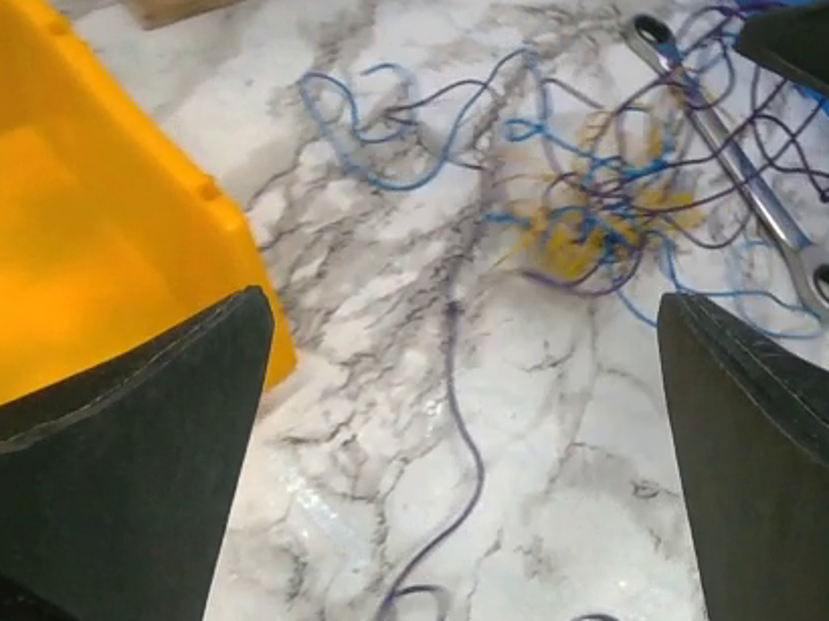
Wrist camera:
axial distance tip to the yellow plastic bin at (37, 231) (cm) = 12.1
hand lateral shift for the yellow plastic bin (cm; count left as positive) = 18.4
